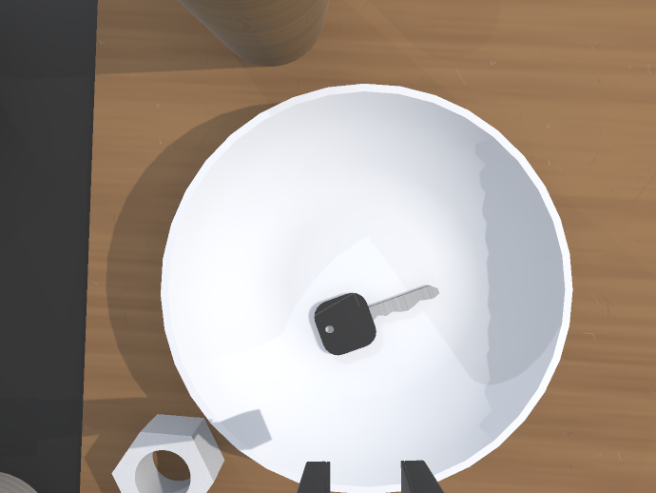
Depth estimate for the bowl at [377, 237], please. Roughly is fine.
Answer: about 9 in
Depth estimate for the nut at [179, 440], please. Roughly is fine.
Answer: about 8 in
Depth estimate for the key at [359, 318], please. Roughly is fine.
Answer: about 9 in
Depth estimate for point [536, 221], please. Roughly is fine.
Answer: about 8 in
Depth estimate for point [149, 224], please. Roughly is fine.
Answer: about 9 in
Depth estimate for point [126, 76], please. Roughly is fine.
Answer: about 9 in
